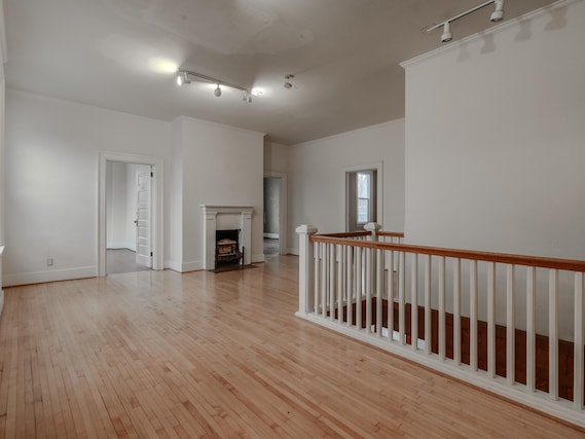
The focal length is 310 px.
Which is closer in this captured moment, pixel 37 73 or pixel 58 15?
pixel 58 15

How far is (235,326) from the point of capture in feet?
9.83

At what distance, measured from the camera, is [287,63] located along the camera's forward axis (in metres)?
3.51

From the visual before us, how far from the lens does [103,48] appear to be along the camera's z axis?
3.23 m

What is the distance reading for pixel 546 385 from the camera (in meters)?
2.40

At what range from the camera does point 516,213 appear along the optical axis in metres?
2.76

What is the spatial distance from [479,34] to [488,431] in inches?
128

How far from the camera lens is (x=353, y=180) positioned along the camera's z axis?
22.9 ft

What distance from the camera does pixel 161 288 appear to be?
444 cm

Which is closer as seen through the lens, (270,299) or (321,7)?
(321,7)

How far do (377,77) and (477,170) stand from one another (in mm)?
1747

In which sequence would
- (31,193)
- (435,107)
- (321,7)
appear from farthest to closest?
(31,193) → (435,107) → (321,7)

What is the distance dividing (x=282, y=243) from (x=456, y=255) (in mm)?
5965

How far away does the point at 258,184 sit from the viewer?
262 inches

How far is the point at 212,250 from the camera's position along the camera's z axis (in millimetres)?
5815

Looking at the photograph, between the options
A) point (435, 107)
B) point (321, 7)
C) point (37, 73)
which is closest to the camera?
point (321, 7)

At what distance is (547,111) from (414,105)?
1223 millimetres

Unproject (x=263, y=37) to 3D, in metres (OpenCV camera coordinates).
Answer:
(-0.28, -1.77, 2.99)

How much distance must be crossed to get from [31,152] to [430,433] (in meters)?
5.82

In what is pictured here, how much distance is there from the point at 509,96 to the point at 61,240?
6123 mm

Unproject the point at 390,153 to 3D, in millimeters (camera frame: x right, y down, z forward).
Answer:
(1866, -1257, 5838)

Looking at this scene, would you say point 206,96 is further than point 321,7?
Yes

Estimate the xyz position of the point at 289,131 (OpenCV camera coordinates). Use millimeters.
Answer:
(-65, -1890, 6560)
